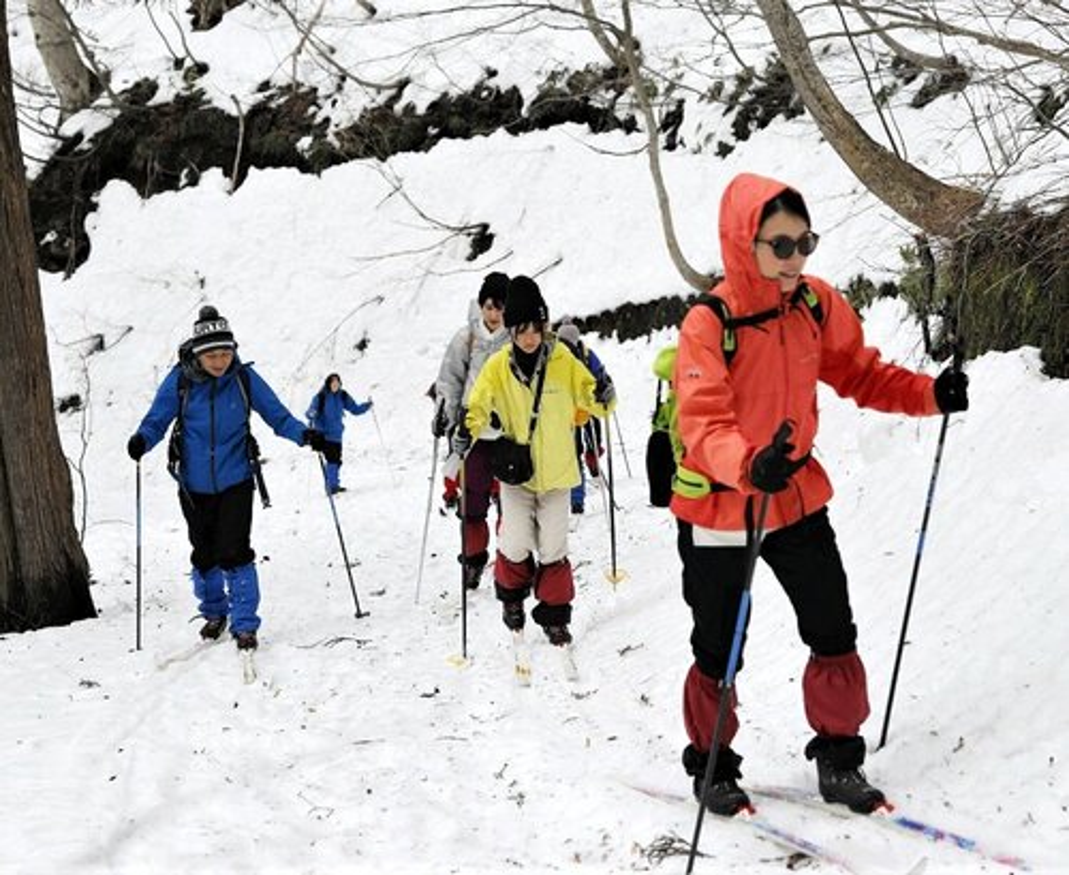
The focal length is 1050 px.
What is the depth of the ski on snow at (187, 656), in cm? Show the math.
Endpoints: (155, 668), (219, 639)
Physical size ≈ 45.0 cm
Size in the image = √((219 - 155)² + (668 - 639)²) = 70 px
Depth = focal length × physical size / size in the image = 1050 × 45.0 / 70 = 675.0 cm
